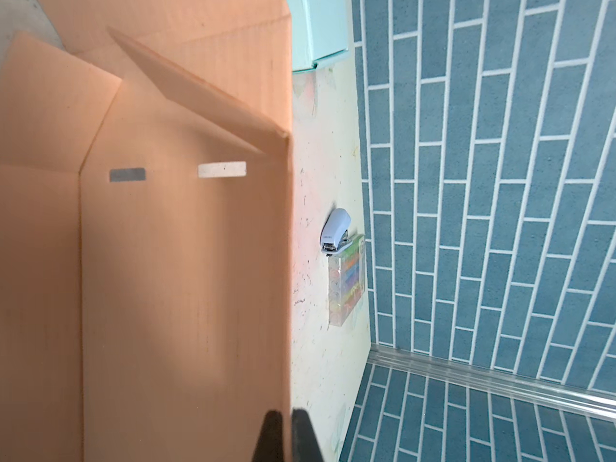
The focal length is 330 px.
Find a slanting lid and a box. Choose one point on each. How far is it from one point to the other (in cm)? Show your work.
Slanting lid: pixel (54, 93), depth ≈ 12.3 cm
Box: pixel (50, 327), depth ≈ 13.4 cm
Offset in the image plane ≈ 8.5 cm
Depth offset = 13.4 − 12.3 = 1.1 cm
Total distance = √(offset in the image plane² + depth offset²) = √(8.5² + 1.1²) = 8.6 cm
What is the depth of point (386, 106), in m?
0.557
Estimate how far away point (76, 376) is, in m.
0.143
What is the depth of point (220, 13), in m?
0.107
